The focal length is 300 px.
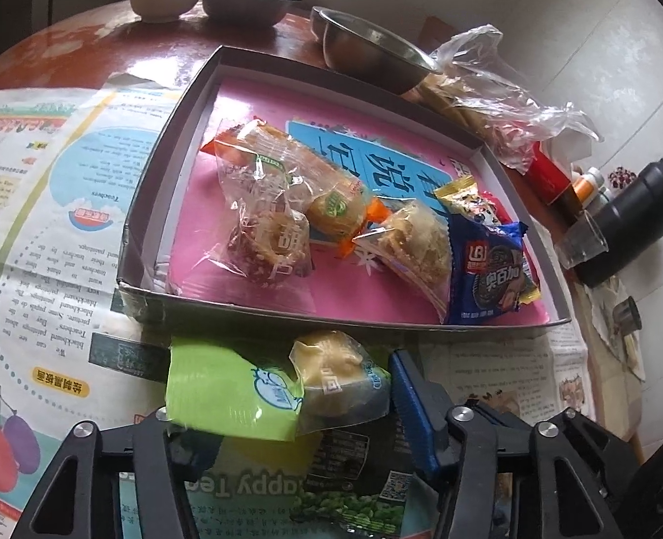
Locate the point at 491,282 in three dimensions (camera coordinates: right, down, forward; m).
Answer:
(0.096, 0.007, 0.165)

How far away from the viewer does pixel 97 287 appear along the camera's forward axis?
0.107 metres

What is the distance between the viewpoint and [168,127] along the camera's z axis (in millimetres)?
120

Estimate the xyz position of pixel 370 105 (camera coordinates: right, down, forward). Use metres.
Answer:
(0.038, -0.156, 0.258)

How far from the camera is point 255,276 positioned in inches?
4.39

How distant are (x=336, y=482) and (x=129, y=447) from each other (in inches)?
3.01

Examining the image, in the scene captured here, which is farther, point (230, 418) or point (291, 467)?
point (291, 467)

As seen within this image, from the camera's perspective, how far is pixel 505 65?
0.309 metres

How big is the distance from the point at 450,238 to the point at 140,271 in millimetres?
158

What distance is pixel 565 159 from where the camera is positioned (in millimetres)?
388

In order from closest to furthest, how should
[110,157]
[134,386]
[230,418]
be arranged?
[230,418], [134,386], [110,157]

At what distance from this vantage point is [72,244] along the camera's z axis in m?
0.109

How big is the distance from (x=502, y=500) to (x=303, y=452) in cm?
12.2

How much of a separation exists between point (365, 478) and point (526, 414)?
15.8 cm

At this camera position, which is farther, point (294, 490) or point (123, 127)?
point (123, 127)

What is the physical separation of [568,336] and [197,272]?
35.7 cm

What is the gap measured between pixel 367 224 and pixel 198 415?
0.117 metres

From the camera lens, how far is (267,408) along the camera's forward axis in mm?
80

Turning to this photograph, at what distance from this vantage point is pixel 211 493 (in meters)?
0.089

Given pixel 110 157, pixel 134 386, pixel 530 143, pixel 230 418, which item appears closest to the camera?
pixel 230 418

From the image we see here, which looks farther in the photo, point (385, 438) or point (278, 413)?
point (385, 438)

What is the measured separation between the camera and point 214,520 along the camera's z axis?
8.3cm

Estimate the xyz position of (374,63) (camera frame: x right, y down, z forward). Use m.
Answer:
(0.050, -0.227, 0.278)
